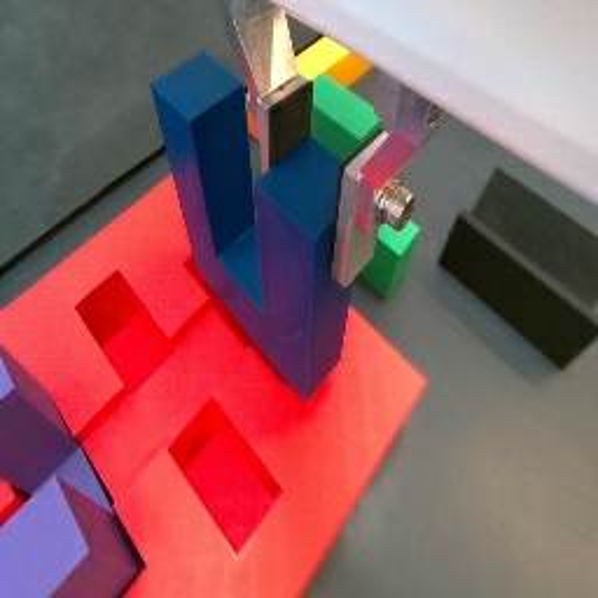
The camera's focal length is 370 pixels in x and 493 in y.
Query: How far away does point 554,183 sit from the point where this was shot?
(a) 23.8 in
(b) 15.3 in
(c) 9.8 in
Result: b
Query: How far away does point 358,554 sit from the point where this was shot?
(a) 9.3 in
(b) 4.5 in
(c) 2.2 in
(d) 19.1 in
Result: a
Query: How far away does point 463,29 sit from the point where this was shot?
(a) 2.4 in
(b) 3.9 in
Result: a
